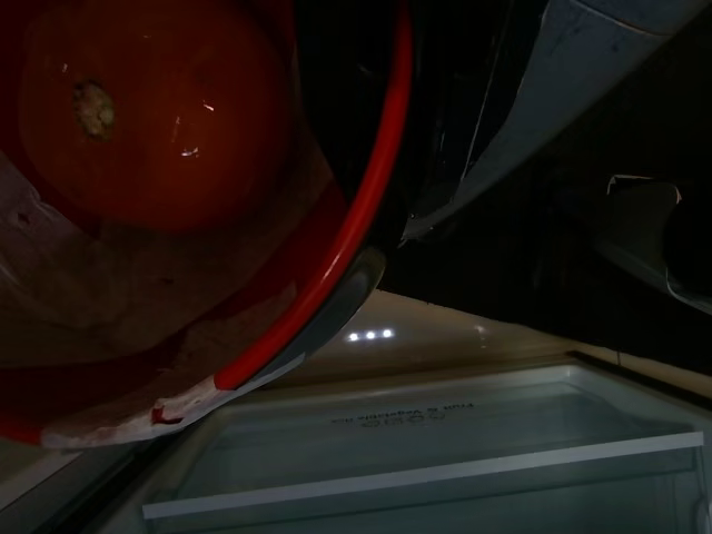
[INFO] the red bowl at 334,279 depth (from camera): 5.9 cm.
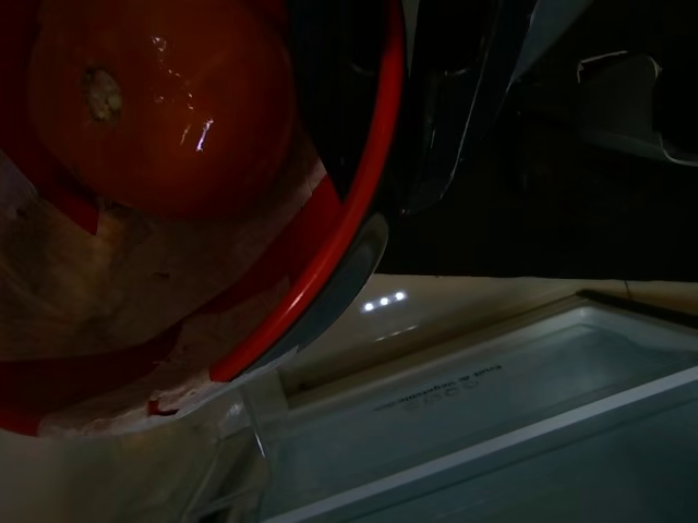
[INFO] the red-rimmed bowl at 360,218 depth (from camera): 6.0 cm.
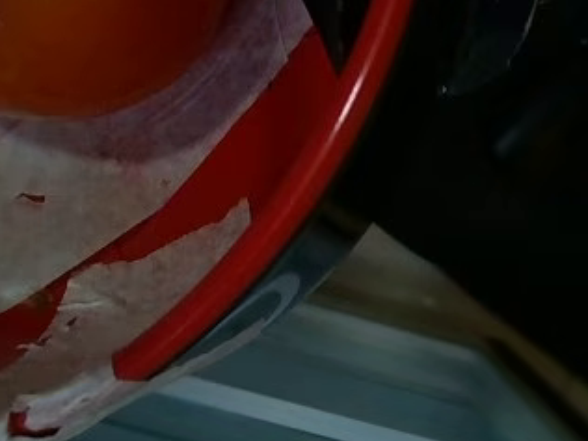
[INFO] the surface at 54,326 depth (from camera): 11.9 cm.
